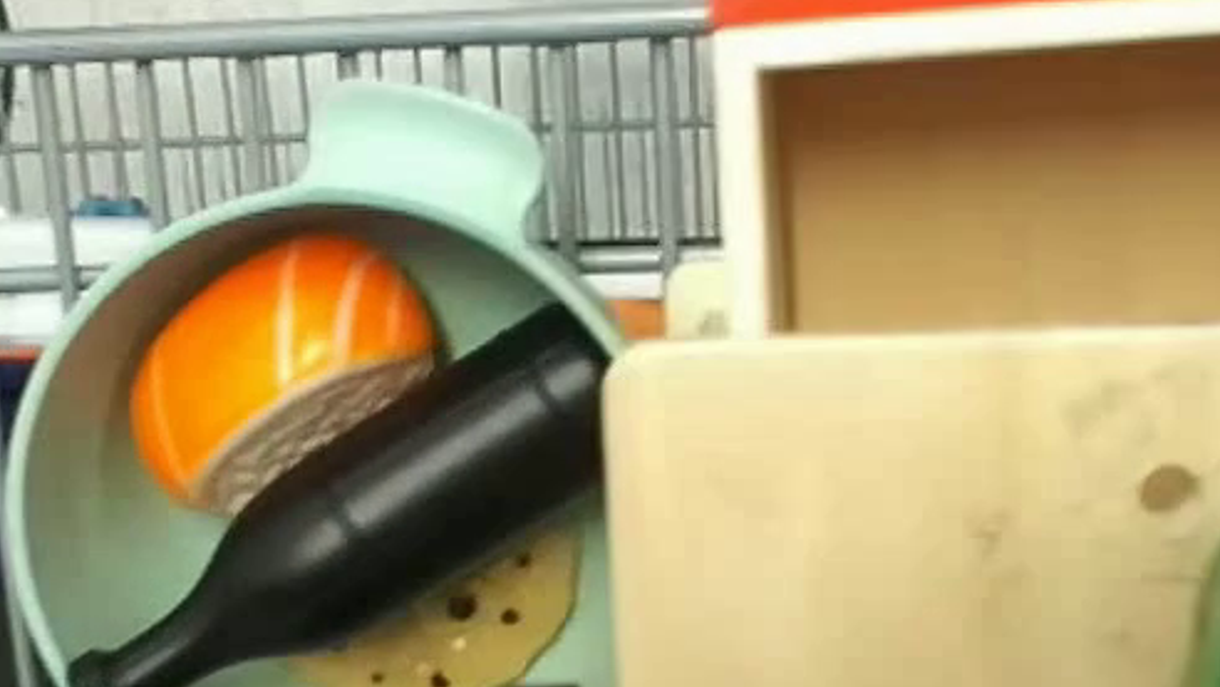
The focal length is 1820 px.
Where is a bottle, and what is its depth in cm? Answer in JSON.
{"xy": [370, 497], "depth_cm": 31.4}
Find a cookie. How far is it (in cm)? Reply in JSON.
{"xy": [457, 631], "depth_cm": 35.1}
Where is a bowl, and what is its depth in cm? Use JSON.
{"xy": [100, 457], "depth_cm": 33.0}
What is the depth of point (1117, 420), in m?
0.242
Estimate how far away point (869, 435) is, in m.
0.245
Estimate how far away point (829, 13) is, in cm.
24.3
